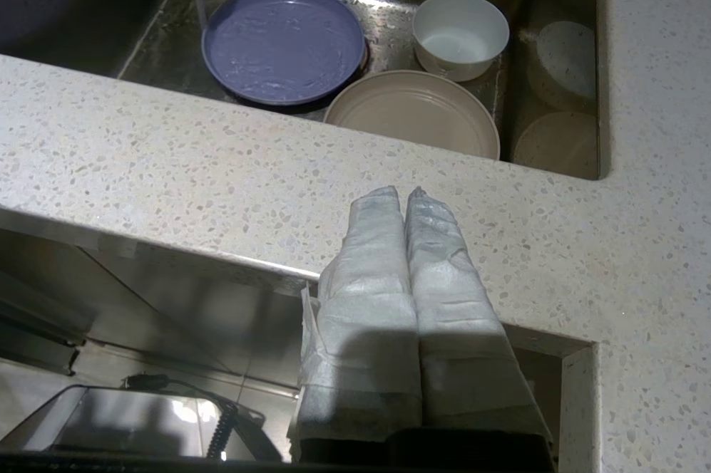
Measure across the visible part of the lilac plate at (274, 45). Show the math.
Actual span ~ 19.9 cm
Edges: (202, 45), (364, 45)
Apparent span = 364 - 202 = 162 px
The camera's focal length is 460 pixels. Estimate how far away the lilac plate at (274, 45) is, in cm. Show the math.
Distance = focal length * actual span / apparent span = 460 * 19.9 / 162 = 56.5 cm
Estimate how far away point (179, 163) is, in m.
0.26
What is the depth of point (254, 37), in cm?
57.3
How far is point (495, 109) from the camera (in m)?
0.56
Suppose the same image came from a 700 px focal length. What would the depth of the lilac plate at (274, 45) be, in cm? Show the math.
Distance = focal length * actual span / apparent span = 700 * 19.9 / 162 = 86.0 cm
